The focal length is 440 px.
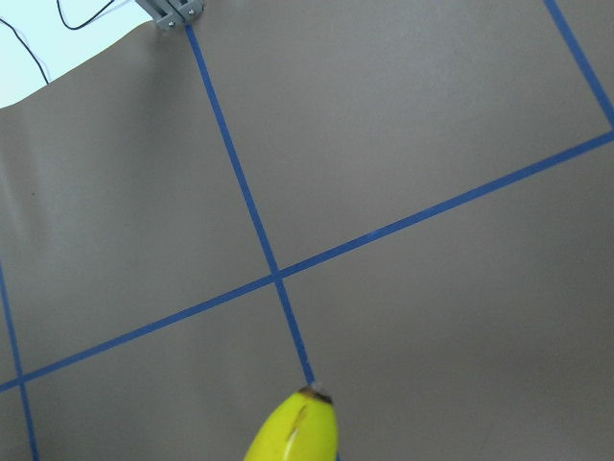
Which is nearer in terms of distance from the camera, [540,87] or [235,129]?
[540,87]

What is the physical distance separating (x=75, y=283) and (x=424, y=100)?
20.23 inches

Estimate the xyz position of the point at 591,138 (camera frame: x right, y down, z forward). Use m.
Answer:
(0.292, -0.092, 0.452)

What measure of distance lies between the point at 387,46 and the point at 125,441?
58.4cm

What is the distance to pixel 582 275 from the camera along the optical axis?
44.0 centimetres

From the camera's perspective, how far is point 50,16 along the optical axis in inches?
32.38

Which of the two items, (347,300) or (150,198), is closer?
(347,300)

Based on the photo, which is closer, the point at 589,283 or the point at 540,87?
the point at 589,283

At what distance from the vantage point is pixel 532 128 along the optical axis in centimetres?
46.9

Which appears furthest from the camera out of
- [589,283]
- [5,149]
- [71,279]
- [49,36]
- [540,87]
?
[49,36]

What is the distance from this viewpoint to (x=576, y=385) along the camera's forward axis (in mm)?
431

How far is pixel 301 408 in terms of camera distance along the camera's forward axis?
7.73 inches

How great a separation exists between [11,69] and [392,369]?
871 mm

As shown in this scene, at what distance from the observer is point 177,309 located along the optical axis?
560 mm

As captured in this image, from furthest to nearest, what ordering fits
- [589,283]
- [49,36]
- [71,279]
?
[49,36], [71,279], [589,283]

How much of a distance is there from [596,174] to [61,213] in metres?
0.667

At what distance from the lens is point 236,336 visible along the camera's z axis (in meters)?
0.534

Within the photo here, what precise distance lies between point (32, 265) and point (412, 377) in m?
0.540

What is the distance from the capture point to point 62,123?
646 mm

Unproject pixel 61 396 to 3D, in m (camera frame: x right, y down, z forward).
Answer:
(-0.329, 0.224, 0.592)

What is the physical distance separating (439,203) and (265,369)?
276mm

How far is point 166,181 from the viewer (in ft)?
1.924

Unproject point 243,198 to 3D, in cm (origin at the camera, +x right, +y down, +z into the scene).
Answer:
(-8.0, -3.8, 55.3)
